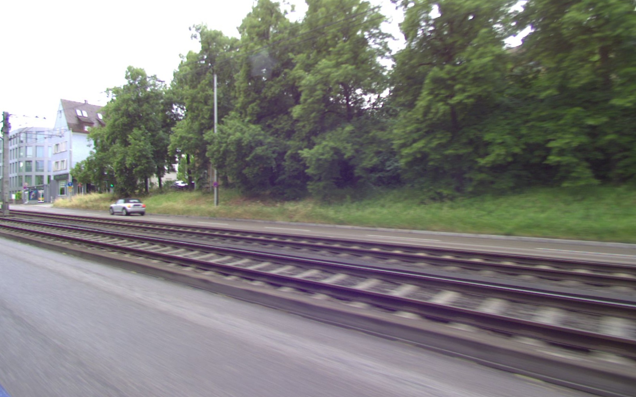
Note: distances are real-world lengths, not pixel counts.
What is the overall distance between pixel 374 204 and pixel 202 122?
65.7 feet

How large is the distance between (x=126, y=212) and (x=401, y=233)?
2274cm

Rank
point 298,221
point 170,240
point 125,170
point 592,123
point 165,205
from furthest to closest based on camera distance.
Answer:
point 125,170, point 165,205, point 298,221, point 592,123, point 170,240

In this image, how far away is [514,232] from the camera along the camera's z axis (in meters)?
16.1

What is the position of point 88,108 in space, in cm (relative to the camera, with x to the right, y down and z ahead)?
(-4196, -1601, 6804)

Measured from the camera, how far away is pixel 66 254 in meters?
9.46

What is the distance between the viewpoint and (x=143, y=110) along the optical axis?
41487 mm

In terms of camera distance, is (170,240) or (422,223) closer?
(170,240)

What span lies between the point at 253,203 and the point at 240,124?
19.2 feet

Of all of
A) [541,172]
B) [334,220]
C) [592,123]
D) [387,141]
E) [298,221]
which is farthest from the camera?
[541,172]

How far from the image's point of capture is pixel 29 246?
11243 millimetres

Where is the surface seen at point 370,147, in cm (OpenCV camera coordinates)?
(312, -296, 2344)

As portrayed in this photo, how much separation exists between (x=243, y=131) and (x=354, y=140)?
8681 mm

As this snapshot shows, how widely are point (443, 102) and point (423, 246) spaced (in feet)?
32.8

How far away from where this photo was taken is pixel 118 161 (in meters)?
40.3

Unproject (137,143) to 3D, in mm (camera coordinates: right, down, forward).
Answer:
(-18931, -5601, 39508)

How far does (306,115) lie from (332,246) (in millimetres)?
16454

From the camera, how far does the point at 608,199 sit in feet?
55.5

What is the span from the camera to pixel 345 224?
68.5 ft

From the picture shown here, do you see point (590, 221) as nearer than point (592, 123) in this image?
Yes

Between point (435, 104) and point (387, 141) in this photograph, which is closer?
point (435, 104)

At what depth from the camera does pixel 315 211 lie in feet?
75.1

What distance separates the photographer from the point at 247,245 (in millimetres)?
11724
